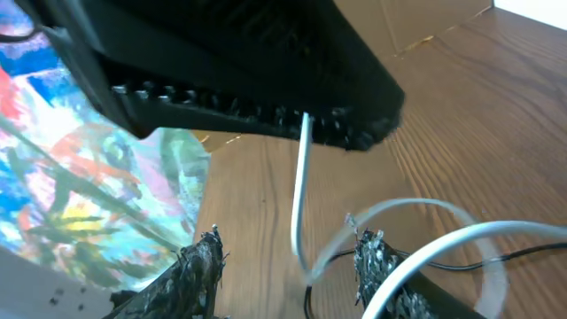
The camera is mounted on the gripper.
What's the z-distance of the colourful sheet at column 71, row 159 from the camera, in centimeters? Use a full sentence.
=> The z-distance from the camera to the colourful sheet at column 71, row 159 is 90 cm.
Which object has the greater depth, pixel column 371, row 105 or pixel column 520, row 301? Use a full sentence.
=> When pixel column 371, row 105 and pixel column 520, row 301 are compared by camera distance, the farther is pixel column 520, row 301.
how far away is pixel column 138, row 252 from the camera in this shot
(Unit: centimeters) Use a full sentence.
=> The z-distance from the camera to pixel column 138, row 252 is 123 cm.
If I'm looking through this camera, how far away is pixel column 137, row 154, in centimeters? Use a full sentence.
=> Along the camera's viewing axis, pixel column 137, row 154 is 90 cm out.
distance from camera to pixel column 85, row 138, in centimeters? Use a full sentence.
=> Pixel column 85, row 138 has a depth from the camera of 85 cm.
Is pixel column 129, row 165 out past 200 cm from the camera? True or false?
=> false
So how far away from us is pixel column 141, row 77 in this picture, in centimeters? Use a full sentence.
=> The camera's distance to pixel column 141, row 77 comes out to 8 cm.
